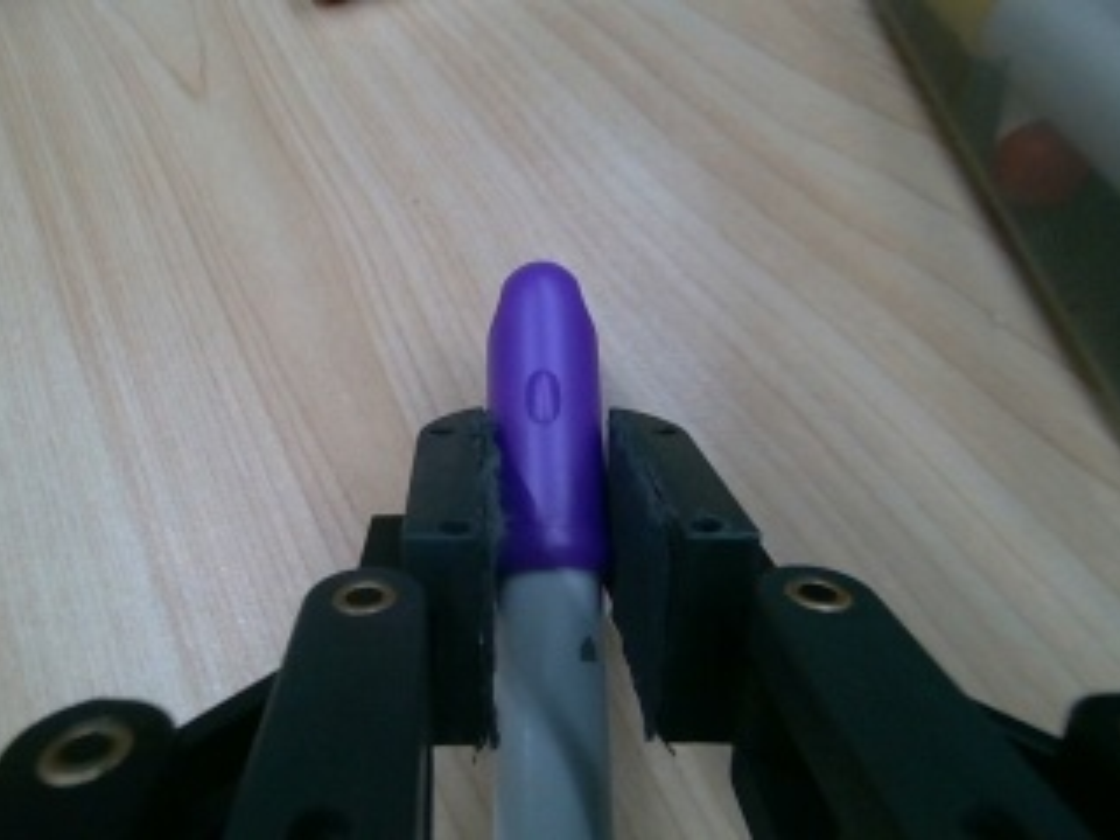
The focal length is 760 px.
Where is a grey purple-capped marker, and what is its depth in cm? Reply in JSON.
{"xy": [540, 344], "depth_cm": 10.0}
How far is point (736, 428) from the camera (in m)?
0.13
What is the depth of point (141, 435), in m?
0.13
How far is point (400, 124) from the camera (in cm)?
16.6
